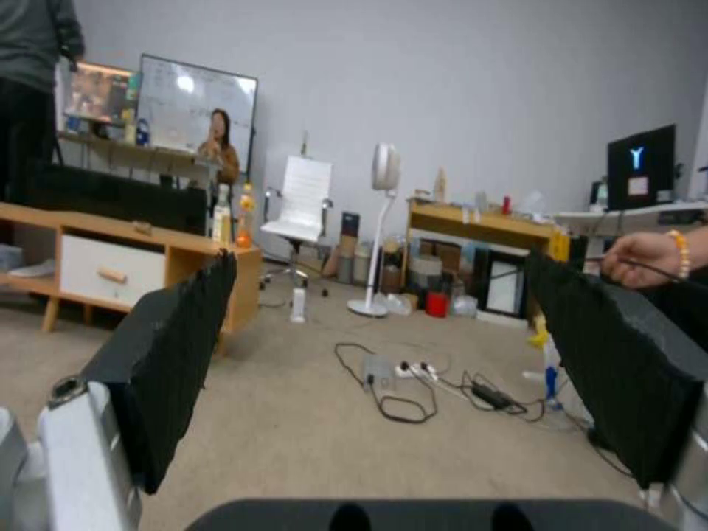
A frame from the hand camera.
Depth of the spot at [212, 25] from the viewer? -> 440.8 centimetres
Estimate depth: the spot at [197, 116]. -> 431.9 centimetres
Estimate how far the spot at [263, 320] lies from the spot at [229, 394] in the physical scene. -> 90.6 centimetres
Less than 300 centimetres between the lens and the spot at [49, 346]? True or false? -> true
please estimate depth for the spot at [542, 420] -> 158.9 centimetres
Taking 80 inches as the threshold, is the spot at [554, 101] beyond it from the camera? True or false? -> true
